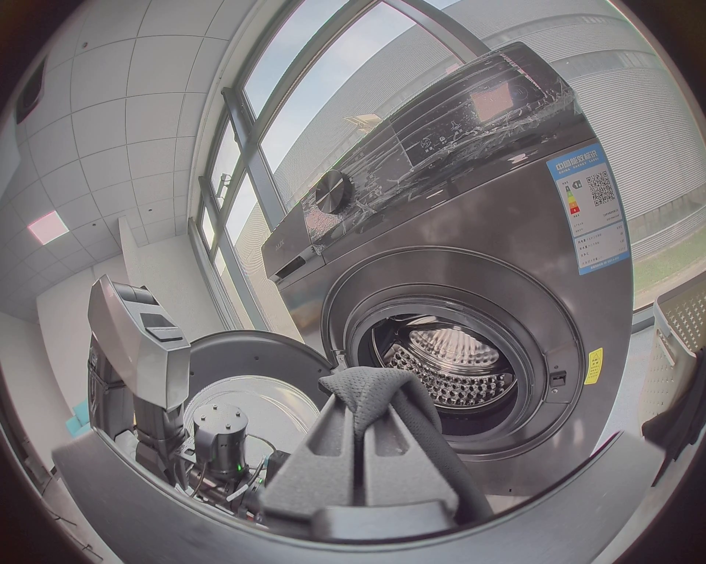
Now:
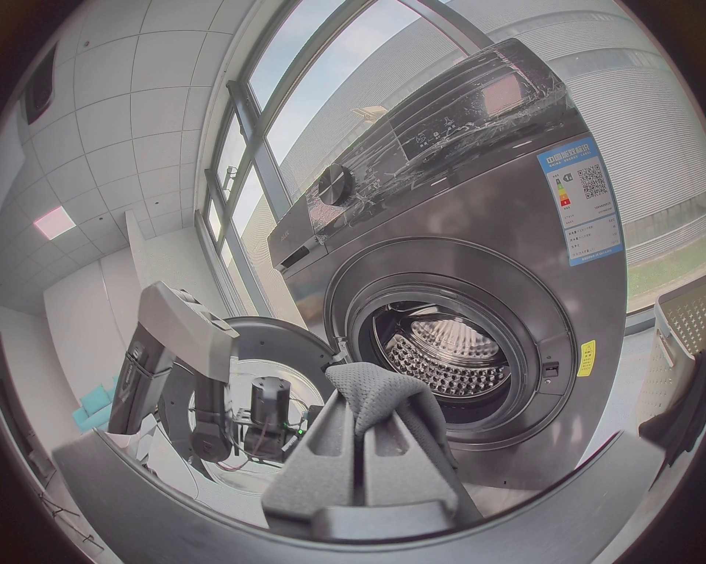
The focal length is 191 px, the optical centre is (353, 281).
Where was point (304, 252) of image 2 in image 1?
[300, 262]
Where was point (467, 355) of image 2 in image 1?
[466, 363]
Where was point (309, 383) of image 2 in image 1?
[306, 399]
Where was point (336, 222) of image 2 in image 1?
[334, 232]
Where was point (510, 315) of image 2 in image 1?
[517, 325]
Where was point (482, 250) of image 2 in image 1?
[490, 260]
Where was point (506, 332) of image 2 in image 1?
[512, 342]
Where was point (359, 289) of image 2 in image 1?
[358, 301]
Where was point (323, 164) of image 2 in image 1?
[317, 172]
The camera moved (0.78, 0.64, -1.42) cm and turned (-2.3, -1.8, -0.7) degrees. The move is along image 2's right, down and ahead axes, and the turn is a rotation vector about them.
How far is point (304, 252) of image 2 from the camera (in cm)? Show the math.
Match in image 1: (300, 262)
Lens distortion: small
With the camera's turn undone = (300, 262) rotated by (2.3, 1.8, 0.7) degrees = (306, 254)
Parallax in x = 306 - 304 = 2 px, too small to triangulate
Depth by eye ≈ 36.8 cm
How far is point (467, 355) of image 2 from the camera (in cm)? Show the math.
Match in image 1: (466, 363)
Lens distortion: too large to triangulate
Depth by eye ≈ 49.8 cm
